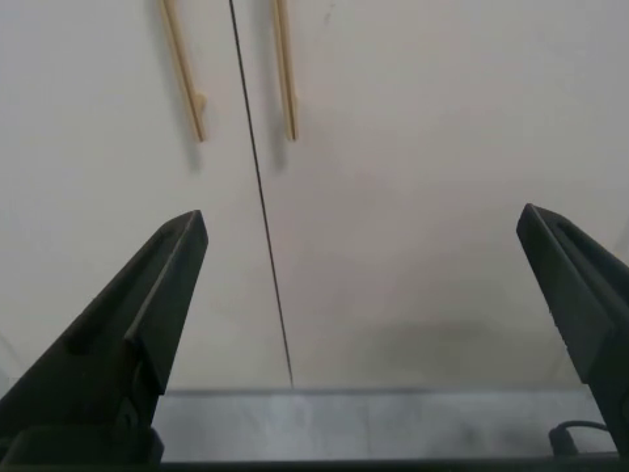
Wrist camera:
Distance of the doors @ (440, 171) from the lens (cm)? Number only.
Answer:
41.4
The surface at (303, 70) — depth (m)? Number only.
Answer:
0.353
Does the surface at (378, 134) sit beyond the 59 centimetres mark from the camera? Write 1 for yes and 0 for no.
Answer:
0
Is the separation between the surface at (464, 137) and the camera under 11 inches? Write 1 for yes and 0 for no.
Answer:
0
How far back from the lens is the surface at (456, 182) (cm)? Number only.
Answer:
42.3
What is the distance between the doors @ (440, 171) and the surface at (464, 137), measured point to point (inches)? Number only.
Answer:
1.6
